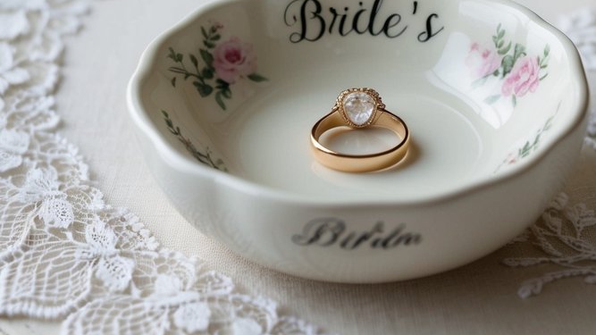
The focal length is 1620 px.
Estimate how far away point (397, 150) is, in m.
0.347
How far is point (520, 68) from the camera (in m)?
0.362
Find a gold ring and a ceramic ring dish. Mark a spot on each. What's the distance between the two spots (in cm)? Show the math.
Gold ring: pixel (359, 120), depth ≈ 35.7 cm
Ceramic ring dish: pixel (422, 76), depth ≈ 37.6 cm
Gap across the image ≈ 1.7 cm
Depth gap = 37.6 - 35.7 = 1.9 cm
Total distance = √(gap across the image² + depth gap²) = √(1.7² + 1.9²) = 2.5 cm
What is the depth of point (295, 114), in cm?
36.6
